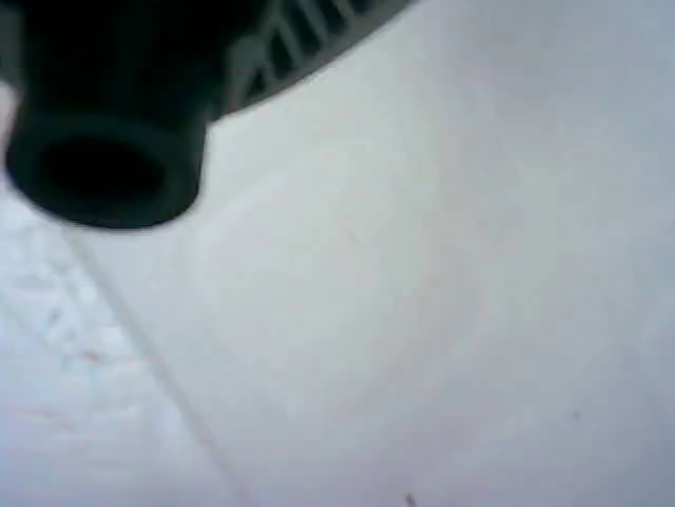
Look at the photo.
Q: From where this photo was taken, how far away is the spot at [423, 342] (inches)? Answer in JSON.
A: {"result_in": 9.5}
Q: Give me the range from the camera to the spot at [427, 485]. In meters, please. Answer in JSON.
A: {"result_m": 0.259}
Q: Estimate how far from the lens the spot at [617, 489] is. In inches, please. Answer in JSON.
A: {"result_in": 10.3}
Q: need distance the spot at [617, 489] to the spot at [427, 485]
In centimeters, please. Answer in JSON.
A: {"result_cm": 10.5}
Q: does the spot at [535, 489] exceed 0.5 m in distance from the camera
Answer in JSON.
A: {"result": false}
